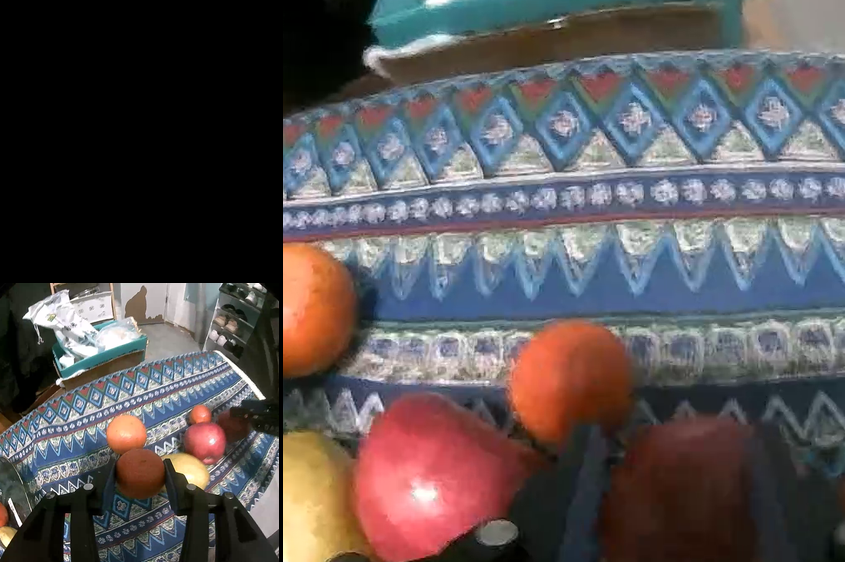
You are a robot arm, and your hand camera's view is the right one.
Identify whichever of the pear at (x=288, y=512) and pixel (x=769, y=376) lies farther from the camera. pixel (x=769, y=376)
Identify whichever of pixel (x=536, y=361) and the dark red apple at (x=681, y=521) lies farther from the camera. pixel (x=536, y=361)
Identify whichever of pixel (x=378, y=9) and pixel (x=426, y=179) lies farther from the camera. pixel (x=378, y=9)
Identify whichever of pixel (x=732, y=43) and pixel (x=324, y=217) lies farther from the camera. pixel (x=732, y=43)
